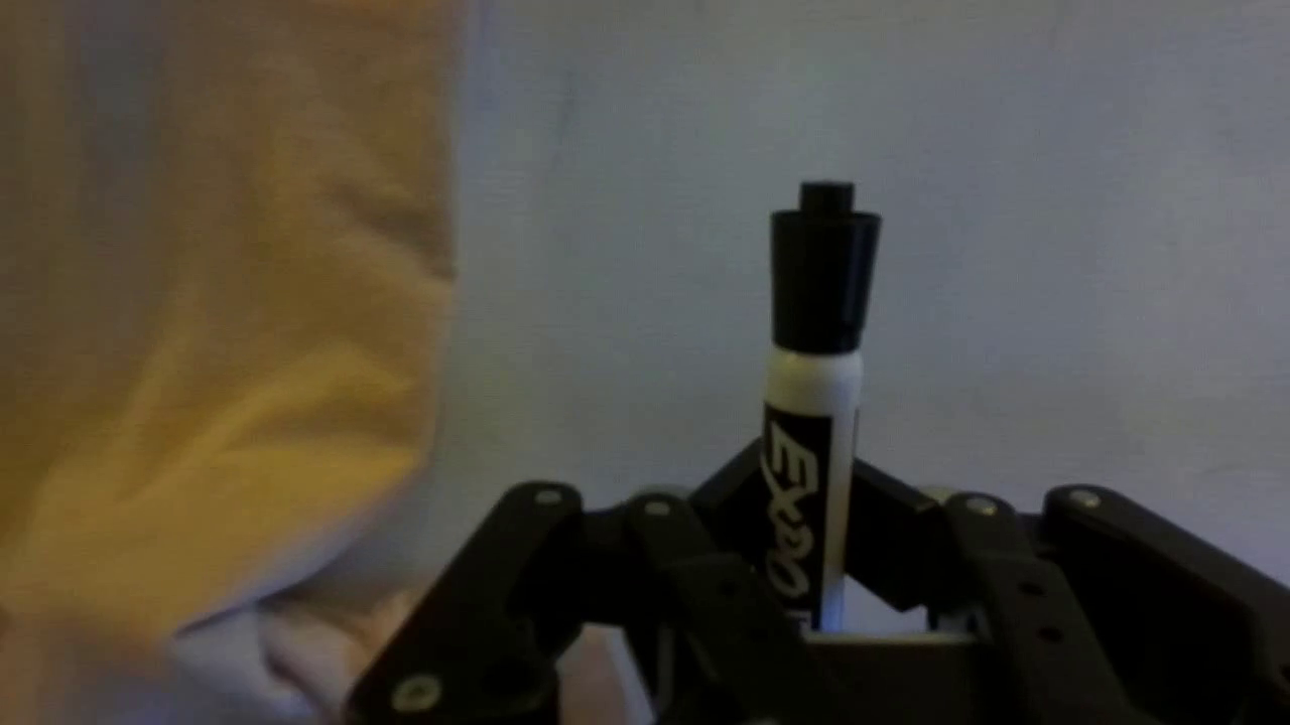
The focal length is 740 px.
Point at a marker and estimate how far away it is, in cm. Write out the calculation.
Pixel: (821, 233)
Edge pixels: (765, 403), (856, 408)
Size in the image = sqrt((856 - 765)^2 + (408 - 403)^2) = 91 px
Real size ≈ 1.5 cm
Depth = focal length * real size / size in the image = 740 * 1.5 / 91 = 12.2 cm
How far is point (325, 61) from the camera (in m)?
0.18
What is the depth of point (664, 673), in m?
0.11
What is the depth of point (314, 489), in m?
0.19
